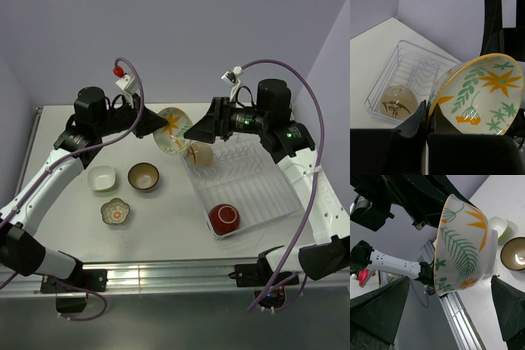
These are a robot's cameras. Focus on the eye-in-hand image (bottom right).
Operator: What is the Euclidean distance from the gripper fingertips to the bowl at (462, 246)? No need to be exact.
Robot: About 4 cm.
